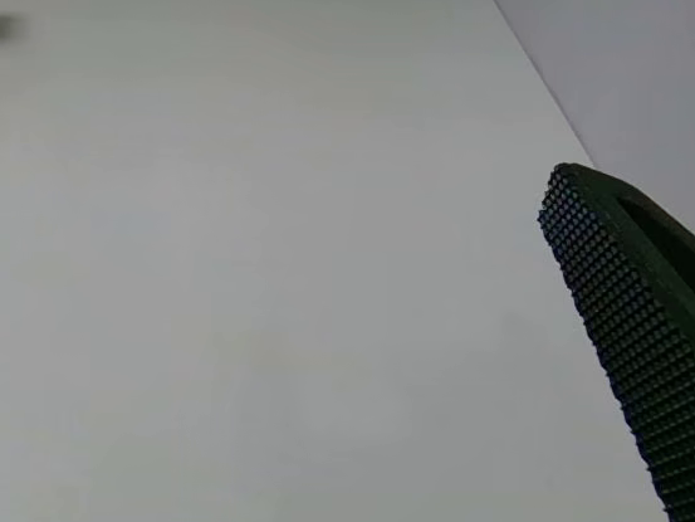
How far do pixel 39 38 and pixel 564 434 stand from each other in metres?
0.42

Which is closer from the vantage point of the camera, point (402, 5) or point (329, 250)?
point (329, 250)

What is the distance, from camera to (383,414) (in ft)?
1.15

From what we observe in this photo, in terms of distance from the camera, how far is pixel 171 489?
0.29 m

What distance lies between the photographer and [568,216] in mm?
128

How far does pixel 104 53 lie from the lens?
540 mm

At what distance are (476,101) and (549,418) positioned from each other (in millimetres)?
264

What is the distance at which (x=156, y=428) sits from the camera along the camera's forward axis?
0.31m

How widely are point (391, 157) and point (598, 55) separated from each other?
0.484 feet

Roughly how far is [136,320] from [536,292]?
20.2 centimetres

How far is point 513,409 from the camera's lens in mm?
372

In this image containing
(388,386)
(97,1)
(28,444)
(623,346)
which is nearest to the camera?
(623,346)

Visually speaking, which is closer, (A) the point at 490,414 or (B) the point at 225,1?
(A) the point at 490,414

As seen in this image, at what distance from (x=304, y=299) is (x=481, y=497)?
4.69 inches

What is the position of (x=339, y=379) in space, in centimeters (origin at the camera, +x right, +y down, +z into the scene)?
(-0.5, 5.0, 36.0)

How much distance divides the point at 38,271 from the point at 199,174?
0.393 ft

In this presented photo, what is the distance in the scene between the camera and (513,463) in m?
0.35

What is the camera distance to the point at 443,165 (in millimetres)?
507

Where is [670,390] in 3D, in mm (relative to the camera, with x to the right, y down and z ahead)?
(35, 14, 102)

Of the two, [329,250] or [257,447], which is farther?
[329,250]

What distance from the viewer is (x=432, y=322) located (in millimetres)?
402

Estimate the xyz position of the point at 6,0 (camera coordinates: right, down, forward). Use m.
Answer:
(-0.256, -0.197, 0.576)

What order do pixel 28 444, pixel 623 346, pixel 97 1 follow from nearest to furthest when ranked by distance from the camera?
pixel 623 346
pixel 28 444
pixel 97 1
